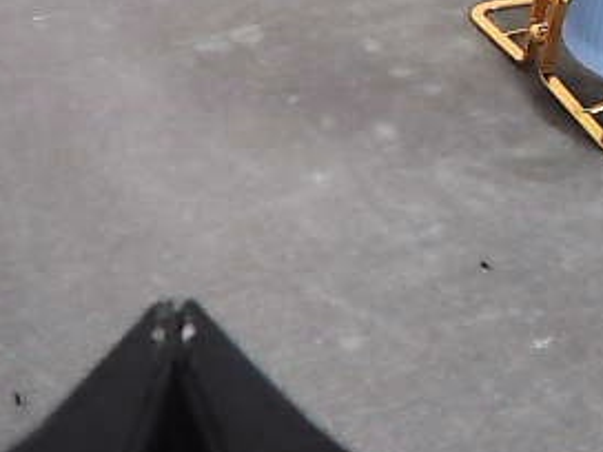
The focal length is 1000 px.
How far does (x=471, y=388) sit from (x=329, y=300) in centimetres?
5.0

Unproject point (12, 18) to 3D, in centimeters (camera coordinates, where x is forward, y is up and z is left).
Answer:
(45.9, 9.8, 13.6)

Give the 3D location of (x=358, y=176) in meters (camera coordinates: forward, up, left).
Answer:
(0.363, 0.018, -0.020)

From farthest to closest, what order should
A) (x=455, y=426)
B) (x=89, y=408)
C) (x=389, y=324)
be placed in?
(x=389, y=324) → (x=455, y=426) → (x=89, y=408)

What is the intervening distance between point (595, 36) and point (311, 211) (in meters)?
0.109

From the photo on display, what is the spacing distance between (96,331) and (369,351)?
8.0 cm

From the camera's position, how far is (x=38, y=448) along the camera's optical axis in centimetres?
9.1

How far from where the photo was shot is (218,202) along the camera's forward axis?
35.0 cm

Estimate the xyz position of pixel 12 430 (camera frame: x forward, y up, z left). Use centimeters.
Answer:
(27.2, -5.6, 7.8)

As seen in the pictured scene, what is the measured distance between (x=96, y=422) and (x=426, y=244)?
0.807 feet

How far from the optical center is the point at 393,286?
319mm

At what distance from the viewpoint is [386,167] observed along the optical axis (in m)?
0.368

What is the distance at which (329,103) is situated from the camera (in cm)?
40.1

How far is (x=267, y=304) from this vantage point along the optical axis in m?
0.311

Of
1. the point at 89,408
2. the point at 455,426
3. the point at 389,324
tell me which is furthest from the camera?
the point at 389,324

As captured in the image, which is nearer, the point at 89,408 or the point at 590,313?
the point at 89,408

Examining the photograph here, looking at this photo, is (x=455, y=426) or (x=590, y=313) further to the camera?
(x=590, y=313)

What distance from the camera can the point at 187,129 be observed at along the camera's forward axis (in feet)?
1.262

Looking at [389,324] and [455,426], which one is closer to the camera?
[455,426]

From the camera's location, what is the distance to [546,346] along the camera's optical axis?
30.1cm

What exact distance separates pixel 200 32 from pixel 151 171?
107mm

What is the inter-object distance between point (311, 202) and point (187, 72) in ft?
0.337

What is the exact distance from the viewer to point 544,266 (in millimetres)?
327
